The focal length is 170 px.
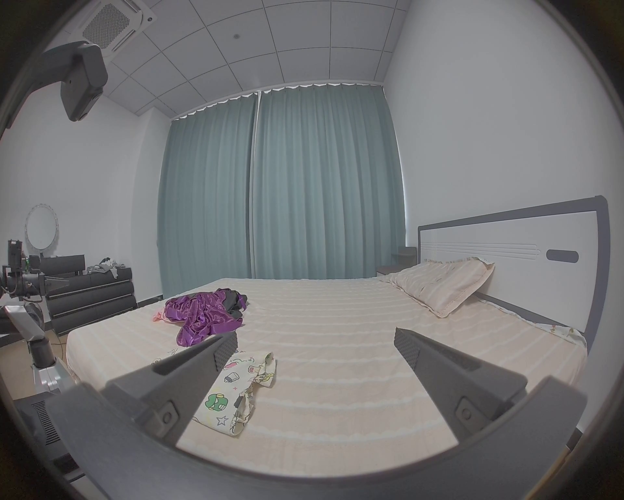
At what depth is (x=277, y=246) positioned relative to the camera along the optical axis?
1.82 m

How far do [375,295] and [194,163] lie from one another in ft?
8.54

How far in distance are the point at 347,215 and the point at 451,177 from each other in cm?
104.8

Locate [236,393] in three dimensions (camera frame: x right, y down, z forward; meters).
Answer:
(-0.158, 0.303, 0.271)

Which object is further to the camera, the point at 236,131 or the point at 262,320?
the point at 236,131

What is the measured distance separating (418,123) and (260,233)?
6.477ft

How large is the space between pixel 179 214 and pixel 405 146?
114.32 inches

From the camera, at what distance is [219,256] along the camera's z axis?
1.87m

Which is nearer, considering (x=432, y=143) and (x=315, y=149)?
(x=432, y=143)

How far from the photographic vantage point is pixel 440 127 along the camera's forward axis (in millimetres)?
903

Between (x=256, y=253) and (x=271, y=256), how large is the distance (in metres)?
0.18

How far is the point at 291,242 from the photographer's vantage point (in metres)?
1.81

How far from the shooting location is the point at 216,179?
1.83m

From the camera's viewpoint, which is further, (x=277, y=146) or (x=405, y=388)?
(x=277, y=146)

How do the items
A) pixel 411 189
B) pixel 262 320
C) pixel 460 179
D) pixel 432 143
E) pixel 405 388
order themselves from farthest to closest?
pixel 411 189
pixel 432 143
pixel 460 179
pixel 262 320
pixel 405 388

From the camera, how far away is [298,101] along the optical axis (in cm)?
174.0

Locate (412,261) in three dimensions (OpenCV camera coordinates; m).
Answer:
(1.009, 0.110, 1.523)

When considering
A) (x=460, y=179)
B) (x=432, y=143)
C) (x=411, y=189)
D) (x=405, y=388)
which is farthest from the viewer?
(x=411, y=189)

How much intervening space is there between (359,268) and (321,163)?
123.2 centimetres

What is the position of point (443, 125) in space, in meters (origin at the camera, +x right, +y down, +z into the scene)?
(0.992, -0.941, 0.870)

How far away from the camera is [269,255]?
5.990 feet

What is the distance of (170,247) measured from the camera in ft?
6.29

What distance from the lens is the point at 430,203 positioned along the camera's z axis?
1228 millimetres
